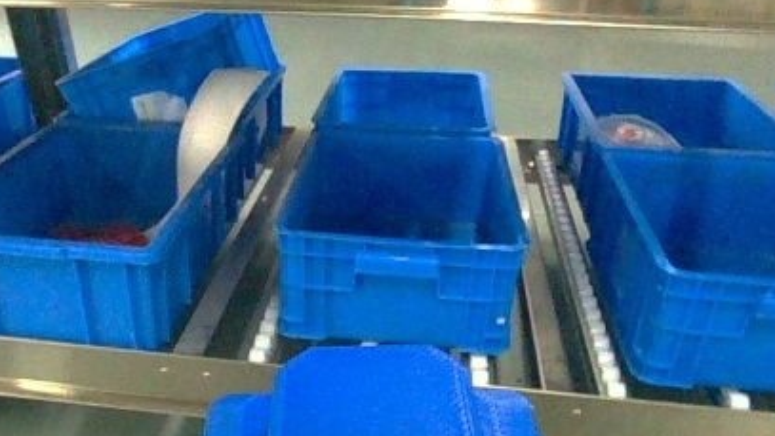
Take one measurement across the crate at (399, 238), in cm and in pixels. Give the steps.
True size: about 31.1 cm
Endpoints: (278, 229), (525, 248)
Size in the image = sqrt((525 - 278)^2 + (248 - 229)^2) = 248 px
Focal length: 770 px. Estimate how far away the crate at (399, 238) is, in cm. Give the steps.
Depth = focal length * true size / size in the image = 770 * 31.1 / 248 = 96.6 cm
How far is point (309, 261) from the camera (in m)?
1.008
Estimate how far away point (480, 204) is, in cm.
137.5
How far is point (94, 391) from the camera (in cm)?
107.8
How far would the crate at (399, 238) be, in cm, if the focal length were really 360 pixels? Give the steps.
Depth = focal length * true size / size in the image = 360 * 31.1 / 248 = 45.1 cm
